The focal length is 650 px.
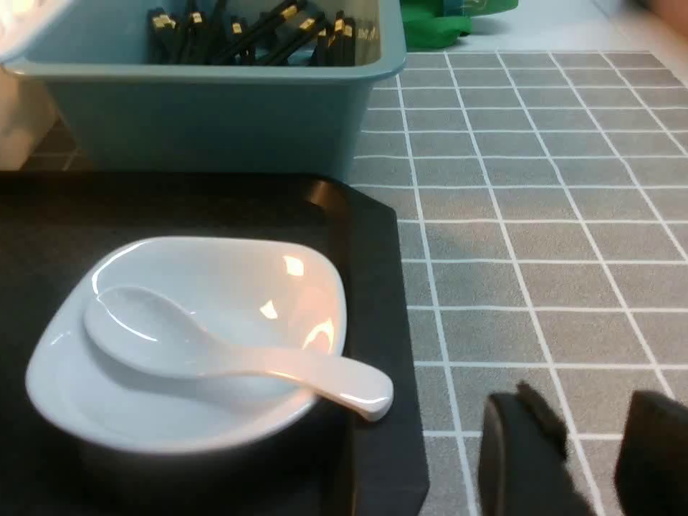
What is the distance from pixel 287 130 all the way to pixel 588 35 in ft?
1.183

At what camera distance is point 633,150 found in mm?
445

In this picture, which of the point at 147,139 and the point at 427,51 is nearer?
the point at 147,139

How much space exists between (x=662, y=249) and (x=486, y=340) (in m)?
0.127

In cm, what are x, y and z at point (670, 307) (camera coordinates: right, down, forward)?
(16.2, 2.5, 32.6)

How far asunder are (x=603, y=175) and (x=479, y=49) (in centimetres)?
21.2

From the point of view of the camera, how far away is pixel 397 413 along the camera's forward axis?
0.244 m

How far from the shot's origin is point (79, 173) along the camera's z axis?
39.9 centimetres

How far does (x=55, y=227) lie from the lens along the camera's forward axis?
373 mm

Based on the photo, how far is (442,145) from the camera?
0.455m

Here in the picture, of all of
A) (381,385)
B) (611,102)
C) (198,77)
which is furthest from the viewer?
(611,102)

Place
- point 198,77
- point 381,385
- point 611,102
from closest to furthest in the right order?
1. point 381,385
2. point 198,77
3. point 611,102

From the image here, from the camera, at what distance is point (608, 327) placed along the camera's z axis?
1.038 feet

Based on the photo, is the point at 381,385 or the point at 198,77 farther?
the point at 198,77

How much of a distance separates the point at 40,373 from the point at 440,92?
37.2 cm

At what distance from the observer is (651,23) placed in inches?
24.64

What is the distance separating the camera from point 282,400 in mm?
249

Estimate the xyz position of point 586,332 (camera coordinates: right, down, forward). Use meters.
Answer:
(0.116, 0.036, 0.314)

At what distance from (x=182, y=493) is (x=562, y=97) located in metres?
0.409

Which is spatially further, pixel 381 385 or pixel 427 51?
pixel 427 51

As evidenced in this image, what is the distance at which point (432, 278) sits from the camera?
0.345m

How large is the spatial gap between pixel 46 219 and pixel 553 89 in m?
0.382

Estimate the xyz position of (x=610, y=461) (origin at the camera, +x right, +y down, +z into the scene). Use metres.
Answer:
(0.105, 0.080, 0.257)
